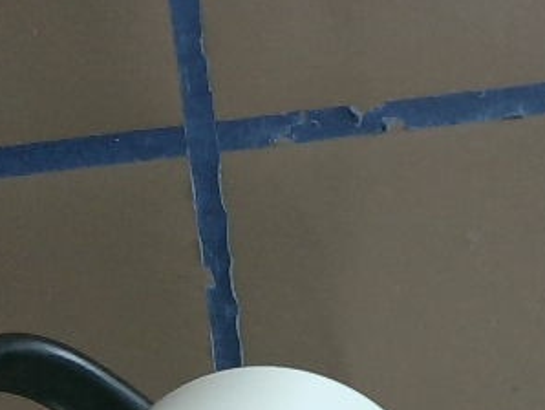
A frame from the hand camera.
> Please tell me the depth of the point at x=79, y=334 as seen from the camera. (Unit: m)
About 0.277 m
> Find the depth of the point at x=284, y=196. (Unit: m)
About 0.269 m
> If you measured from the camera, how much farther would the point at x=370, y=59 be than the point at x=41, y=348? (Unit: m)
About 0.056 m
> Is the point at x=262, y=269 less than 0.2 m away from where the picture was taken? Reply YES or NO.
NO
